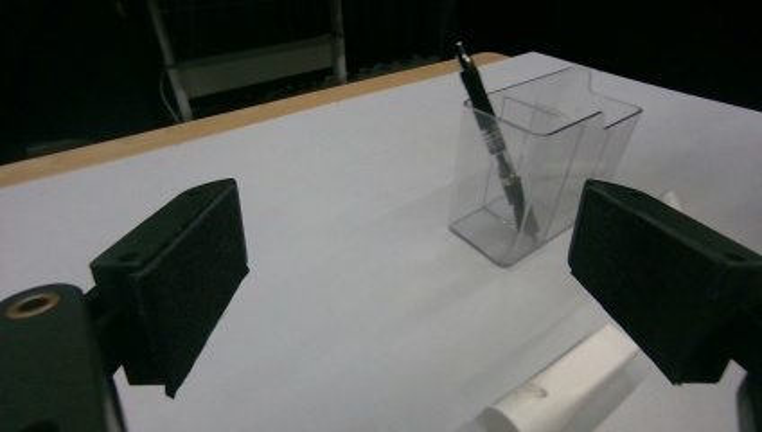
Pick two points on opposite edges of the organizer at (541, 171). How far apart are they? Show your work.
Physical span ≈ 16.4 cm
Opposite edges: (464, 240), (588, 71)
Span in pixels = √((588 - 464)² + (240 - 71)²) = 210 px
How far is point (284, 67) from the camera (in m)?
1.836
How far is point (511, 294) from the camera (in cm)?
25.7
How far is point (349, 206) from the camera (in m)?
0.335
